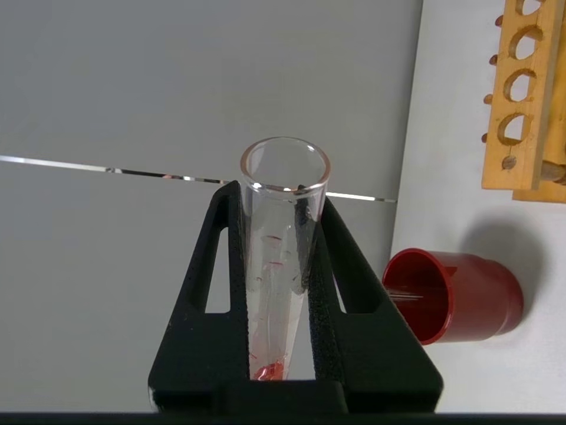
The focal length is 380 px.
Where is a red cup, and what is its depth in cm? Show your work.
Position in the image: (454, 291)
Edges: (449, 253), (457, 340)
Size in the image = √((457 − 449)² + (340 − 253)²) = 87 px
Physical size ≈ 7.1 cm
Distance = focal length × physical size ÷ size in the image = 380 × 7.1 ÷ 87 = 31.0 cm
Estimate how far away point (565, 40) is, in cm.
30.0
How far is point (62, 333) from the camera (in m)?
0.385
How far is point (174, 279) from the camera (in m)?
0.414
